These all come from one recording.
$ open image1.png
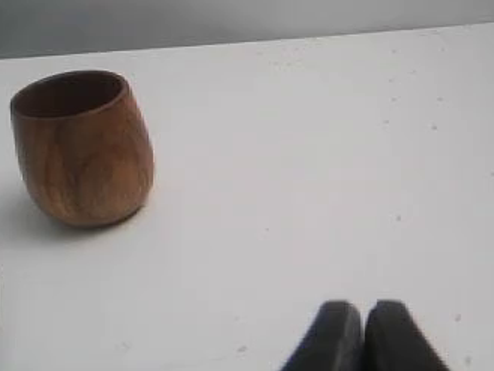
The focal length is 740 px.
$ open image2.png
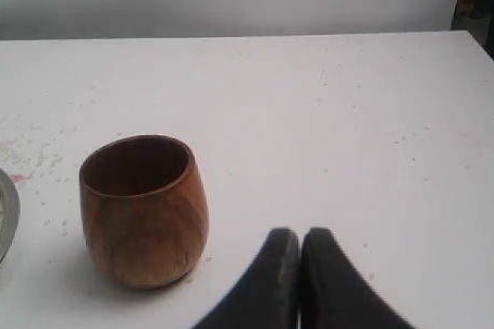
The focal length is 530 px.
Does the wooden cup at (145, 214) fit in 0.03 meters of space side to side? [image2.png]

Nope

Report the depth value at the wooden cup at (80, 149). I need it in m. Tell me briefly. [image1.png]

About 0.411 meters from the camera.

